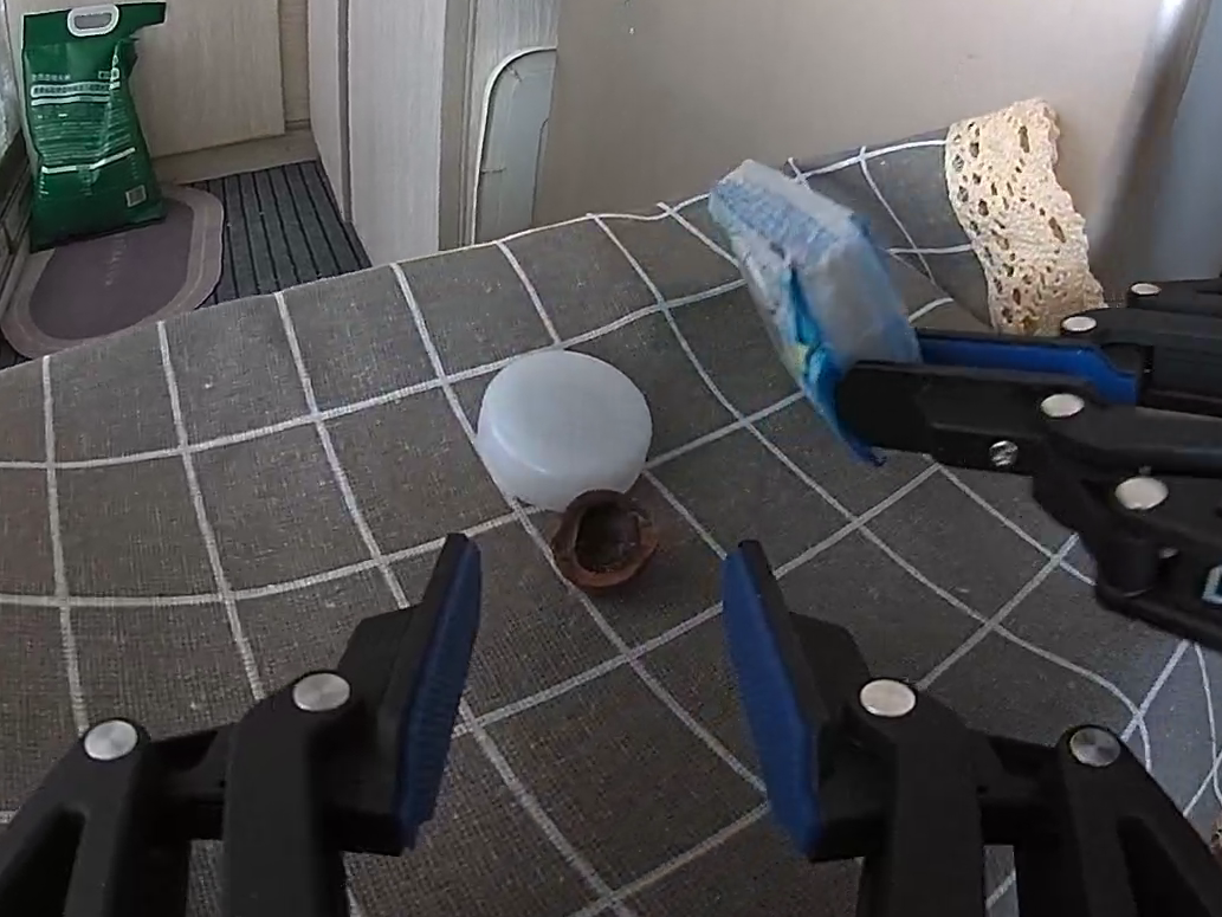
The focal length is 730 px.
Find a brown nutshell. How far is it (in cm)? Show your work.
Pixel: (601, 538)
Edge pixels: (565, 579), (638, 505)
Size in pixels = √((638 - 565)² + (579 - 505)²) = 104 px
True size ≈ 2.1 cm
Depth = focal length × true size / size in pixels = 730 × 2.1 / 104 = 14.7 cm
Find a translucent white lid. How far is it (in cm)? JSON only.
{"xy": [564, 426], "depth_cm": 15.8}
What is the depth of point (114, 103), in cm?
96.8
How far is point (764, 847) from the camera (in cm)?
8.9
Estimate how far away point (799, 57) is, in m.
0.289
